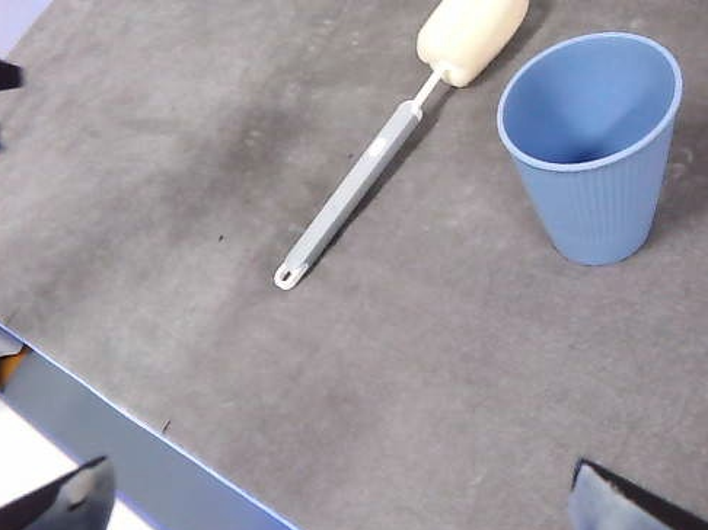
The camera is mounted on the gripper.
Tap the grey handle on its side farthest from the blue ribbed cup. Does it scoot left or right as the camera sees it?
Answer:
right
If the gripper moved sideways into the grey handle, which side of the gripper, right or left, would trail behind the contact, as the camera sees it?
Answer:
left
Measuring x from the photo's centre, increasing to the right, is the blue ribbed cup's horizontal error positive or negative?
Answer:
positive
